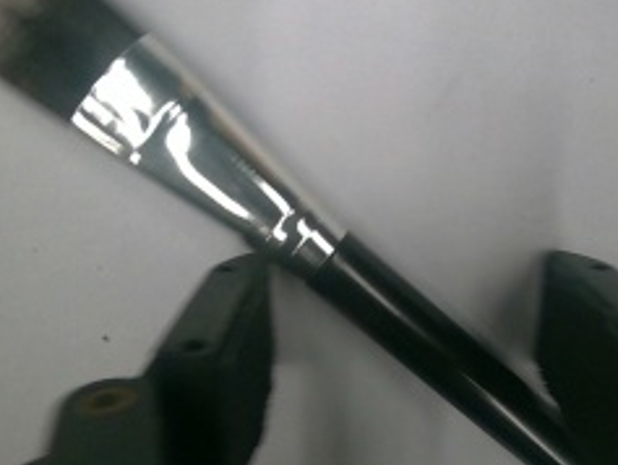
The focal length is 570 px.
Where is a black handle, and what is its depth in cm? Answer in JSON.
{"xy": [355, 280], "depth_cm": 10.0}
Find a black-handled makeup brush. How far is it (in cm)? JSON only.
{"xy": [56, 40], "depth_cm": 9.4}
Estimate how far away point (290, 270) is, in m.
0.100
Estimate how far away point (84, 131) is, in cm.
9.7
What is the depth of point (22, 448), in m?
0.113
